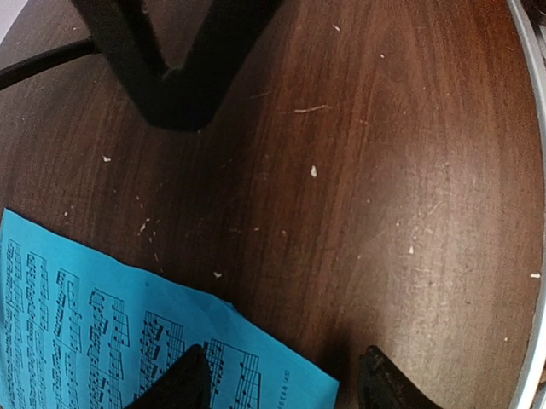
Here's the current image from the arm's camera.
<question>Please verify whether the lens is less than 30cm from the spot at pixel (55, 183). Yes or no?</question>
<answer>Yes</answer>
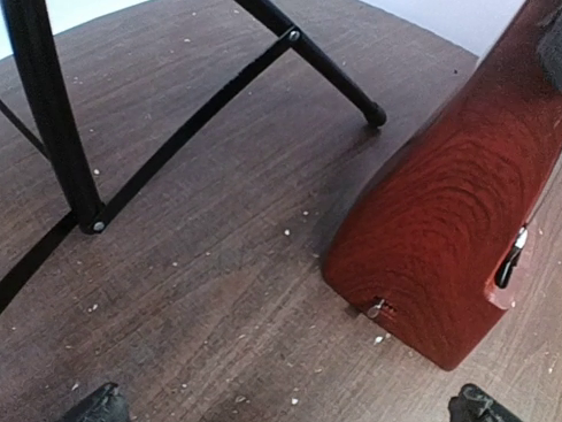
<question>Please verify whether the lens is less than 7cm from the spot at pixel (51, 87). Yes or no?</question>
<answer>No</answer>
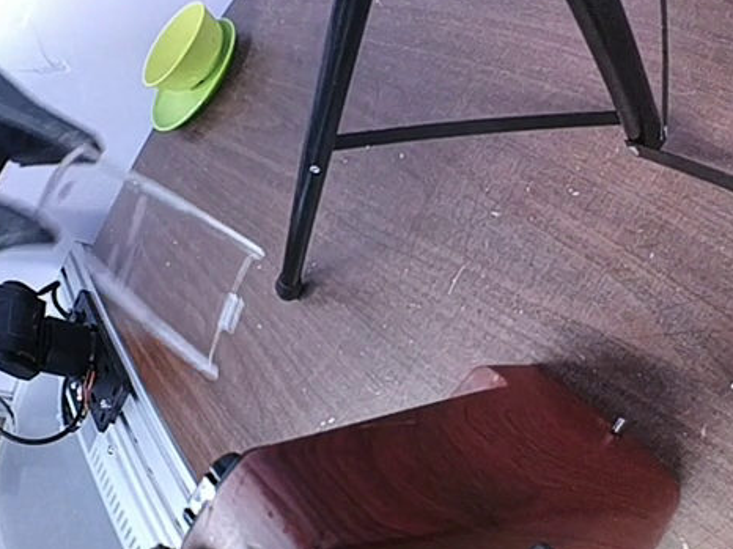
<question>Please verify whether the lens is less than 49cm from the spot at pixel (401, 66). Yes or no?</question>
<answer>Yes</answer>
